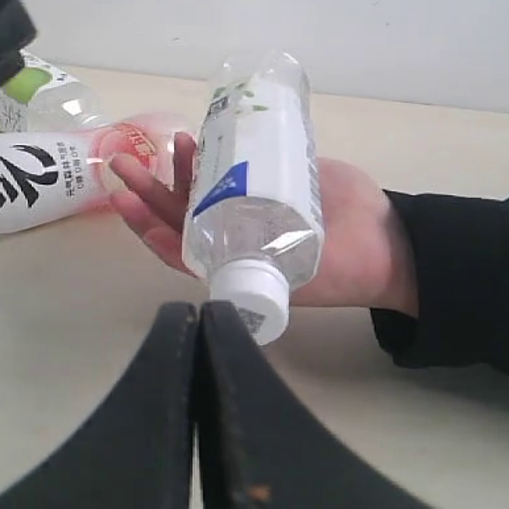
> How far ahead of the fingertips, in the direction they point, is the bottle at <13, 181>?
Approximately 287 mm
> How far do the fingertips need to slide left or right to match up with the bottle at <13, 181>?
113 mm left
